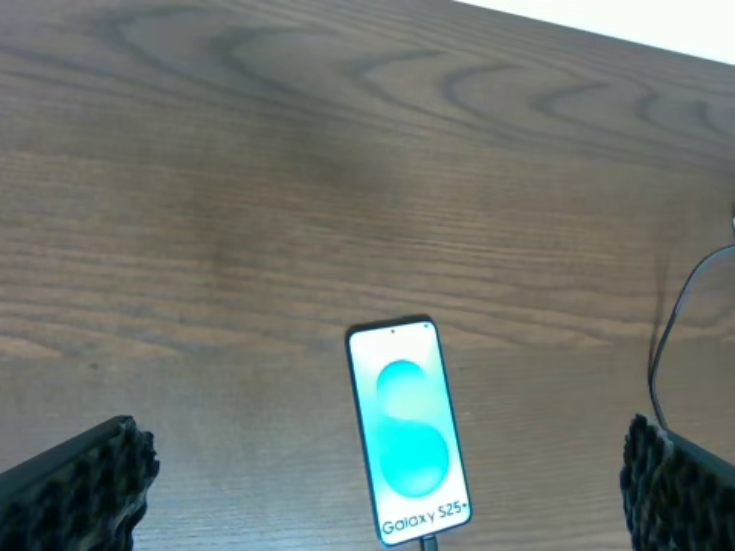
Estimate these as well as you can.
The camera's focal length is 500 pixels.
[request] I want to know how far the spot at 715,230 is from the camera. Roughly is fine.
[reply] 53 centimetres
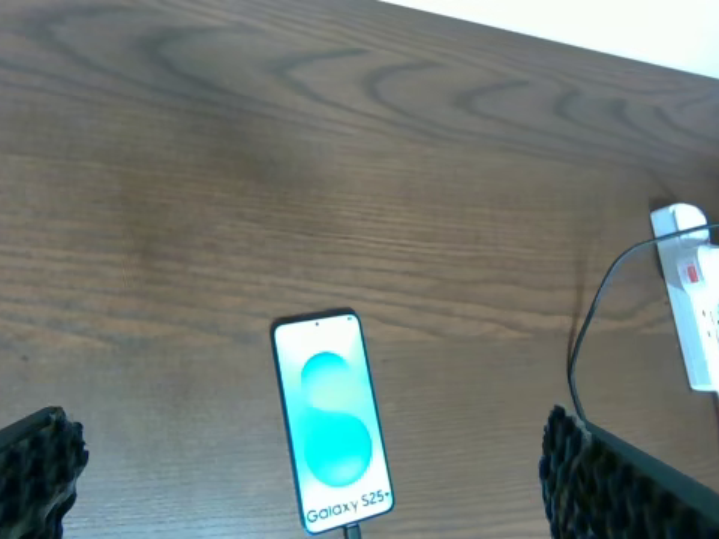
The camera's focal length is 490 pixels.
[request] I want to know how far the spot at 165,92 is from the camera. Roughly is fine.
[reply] 39 centimetres
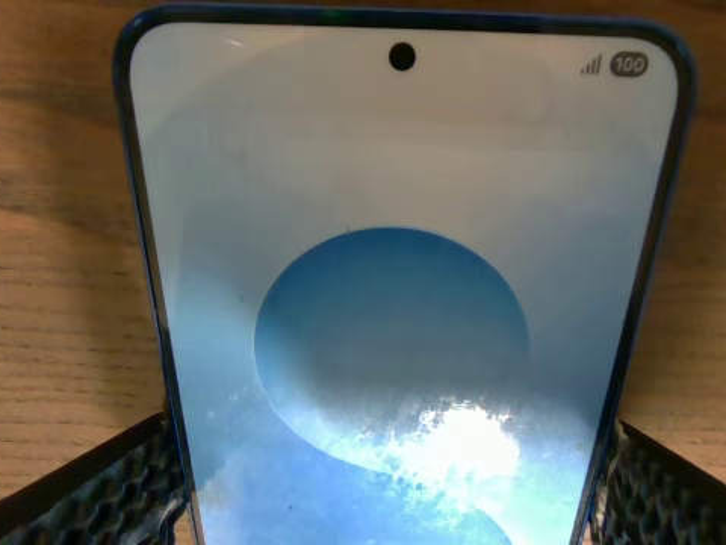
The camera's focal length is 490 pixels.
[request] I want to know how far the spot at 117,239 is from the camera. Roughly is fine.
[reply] 8 centimetres
